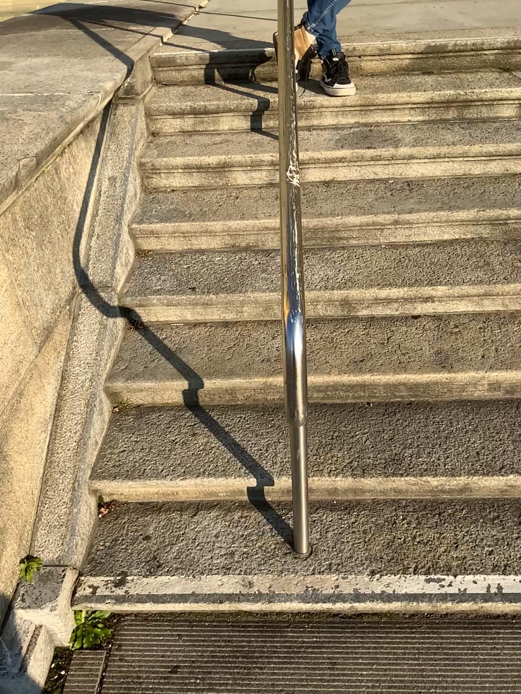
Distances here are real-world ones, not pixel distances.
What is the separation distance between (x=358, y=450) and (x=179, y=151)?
4.88ft

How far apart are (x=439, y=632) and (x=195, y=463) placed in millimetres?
815

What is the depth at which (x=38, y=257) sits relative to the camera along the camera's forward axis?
167 cm

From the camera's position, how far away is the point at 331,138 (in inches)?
96.5

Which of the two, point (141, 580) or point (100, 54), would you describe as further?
point (100, 54)

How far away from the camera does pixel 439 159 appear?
7.72ft

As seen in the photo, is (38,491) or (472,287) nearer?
(38,491)

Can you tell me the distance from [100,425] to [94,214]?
0.77m

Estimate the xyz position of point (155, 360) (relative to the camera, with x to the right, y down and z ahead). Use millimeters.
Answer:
(-355, 71, 1949)

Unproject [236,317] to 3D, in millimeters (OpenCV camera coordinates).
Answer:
(-84, -81, 2076)

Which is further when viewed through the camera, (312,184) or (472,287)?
(312,184)

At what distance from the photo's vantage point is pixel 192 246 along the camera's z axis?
7.31 feet

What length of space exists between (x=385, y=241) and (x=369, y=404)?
65cm

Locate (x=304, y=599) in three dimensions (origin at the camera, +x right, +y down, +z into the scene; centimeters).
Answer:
(12, 69, 152)

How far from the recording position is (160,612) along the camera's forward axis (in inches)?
64.1

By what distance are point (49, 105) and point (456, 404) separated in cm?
162

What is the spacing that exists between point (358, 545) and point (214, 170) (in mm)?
1582

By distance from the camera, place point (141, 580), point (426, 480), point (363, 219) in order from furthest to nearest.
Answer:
point (363, 219) → point (426, 480) → point (141, 580)

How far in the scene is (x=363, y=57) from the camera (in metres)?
2.83

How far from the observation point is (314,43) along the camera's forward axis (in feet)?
7.99

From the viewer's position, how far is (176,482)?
1711 mm

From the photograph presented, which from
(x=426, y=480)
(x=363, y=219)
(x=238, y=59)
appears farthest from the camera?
(x=238, y=59)

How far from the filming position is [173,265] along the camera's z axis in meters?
2.17
